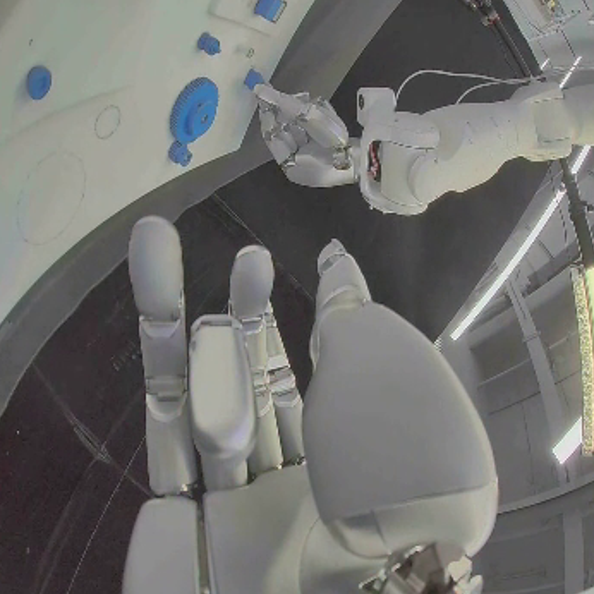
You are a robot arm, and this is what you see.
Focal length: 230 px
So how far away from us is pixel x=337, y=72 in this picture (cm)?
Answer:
49.9
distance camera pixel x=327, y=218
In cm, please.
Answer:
99.4
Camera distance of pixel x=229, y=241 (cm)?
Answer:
85.3
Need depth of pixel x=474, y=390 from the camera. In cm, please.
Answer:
205.8
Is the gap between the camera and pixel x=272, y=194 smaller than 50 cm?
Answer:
Nope.
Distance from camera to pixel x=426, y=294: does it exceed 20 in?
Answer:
Yep.
